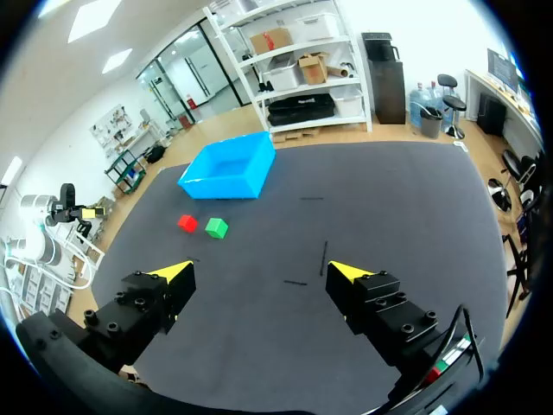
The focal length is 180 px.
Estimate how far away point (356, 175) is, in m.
0.34
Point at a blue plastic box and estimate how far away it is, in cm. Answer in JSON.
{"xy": [229, 169], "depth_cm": 52.8}
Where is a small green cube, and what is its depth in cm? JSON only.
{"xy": [216, 228], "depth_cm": 35.0}
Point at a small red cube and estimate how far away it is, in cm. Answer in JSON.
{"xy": [187, 224], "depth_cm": 40.1}
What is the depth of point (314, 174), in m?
0.39
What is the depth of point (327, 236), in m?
0.28
